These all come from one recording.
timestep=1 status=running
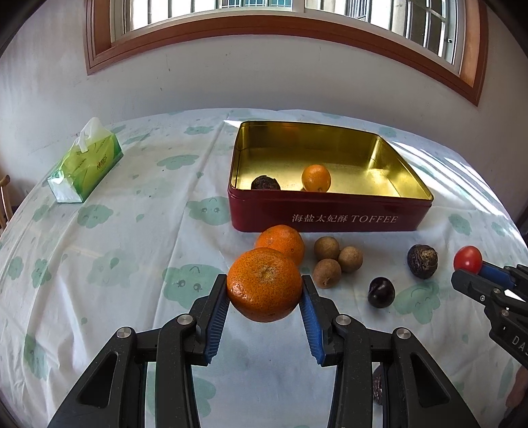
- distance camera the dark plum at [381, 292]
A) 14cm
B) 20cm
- A
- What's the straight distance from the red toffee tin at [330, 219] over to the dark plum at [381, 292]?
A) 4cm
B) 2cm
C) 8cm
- C
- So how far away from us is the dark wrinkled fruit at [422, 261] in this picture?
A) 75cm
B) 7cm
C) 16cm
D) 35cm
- C
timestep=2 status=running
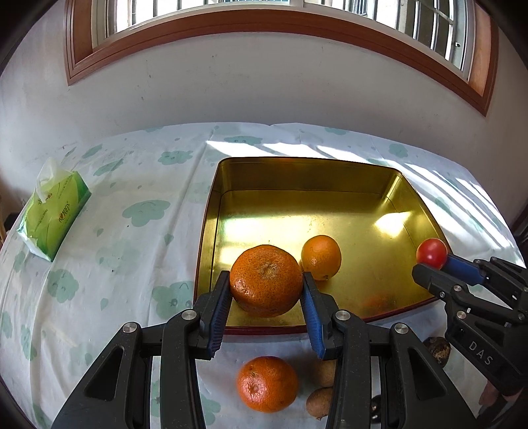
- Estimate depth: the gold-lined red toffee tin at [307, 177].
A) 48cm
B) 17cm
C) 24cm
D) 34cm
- C
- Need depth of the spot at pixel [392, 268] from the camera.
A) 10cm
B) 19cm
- B
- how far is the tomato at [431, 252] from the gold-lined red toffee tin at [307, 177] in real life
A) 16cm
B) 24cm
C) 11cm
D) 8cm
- A
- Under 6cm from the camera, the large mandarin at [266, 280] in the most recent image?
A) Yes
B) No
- B
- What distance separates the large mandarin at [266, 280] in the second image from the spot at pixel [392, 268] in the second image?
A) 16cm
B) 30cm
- A
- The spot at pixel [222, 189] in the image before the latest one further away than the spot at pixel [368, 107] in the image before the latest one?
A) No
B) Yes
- A
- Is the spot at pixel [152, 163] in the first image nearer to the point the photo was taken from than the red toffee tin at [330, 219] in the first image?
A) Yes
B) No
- B
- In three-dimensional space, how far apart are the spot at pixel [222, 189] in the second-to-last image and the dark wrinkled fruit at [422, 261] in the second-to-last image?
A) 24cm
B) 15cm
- A
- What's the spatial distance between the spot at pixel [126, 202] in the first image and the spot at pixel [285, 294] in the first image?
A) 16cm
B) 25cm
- B
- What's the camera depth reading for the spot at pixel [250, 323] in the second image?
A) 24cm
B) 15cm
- B
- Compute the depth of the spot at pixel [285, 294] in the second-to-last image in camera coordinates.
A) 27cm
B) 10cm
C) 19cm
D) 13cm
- B
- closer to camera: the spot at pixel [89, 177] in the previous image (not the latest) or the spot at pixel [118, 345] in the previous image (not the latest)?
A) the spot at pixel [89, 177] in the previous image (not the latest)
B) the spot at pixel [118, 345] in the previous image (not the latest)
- B
